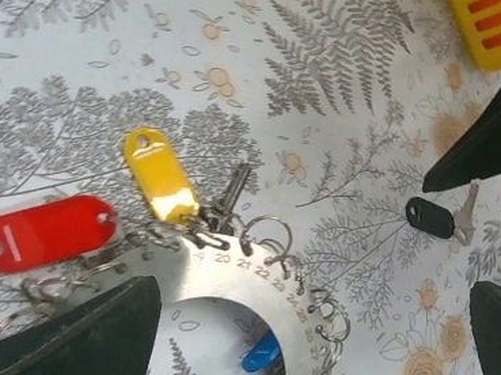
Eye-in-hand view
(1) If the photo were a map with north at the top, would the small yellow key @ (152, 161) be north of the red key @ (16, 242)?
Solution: Yes
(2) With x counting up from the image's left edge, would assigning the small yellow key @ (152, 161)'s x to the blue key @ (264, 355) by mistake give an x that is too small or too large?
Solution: Too small
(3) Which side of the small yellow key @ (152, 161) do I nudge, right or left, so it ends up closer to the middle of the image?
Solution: Left
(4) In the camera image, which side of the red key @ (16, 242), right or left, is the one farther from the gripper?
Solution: Left
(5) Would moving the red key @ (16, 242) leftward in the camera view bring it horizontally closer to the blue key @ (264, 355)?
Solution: No
